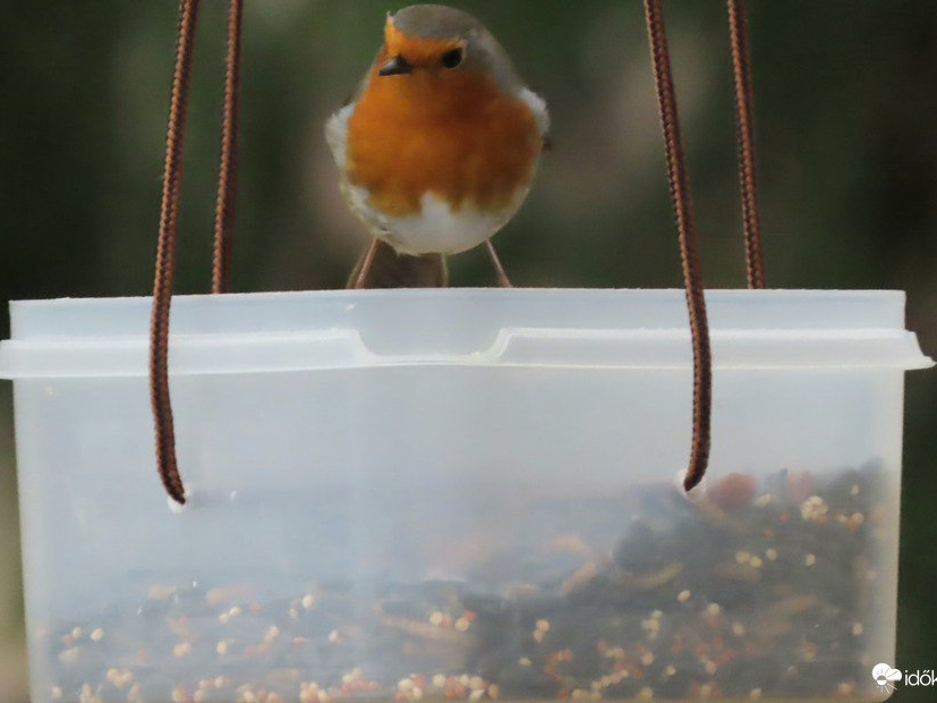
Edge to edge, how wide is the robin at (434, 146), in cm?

Around 5.9 centimeters across.

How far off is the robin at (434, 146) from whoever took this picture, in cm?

Its depth is about 43.9 centimeters.

